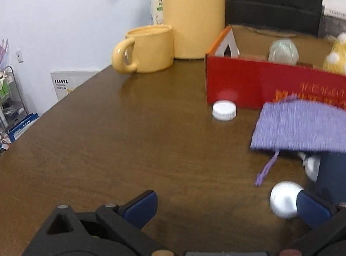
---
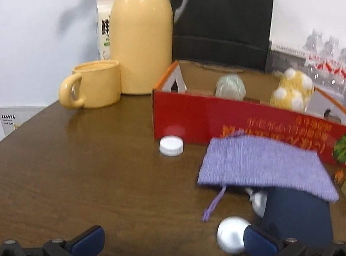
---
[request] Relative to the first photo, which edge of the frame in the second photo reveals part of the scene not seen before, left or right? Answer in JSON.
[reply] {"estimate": "right"}
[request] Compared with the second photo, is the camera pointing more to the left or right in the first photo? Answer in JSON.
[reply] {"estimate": "left"}
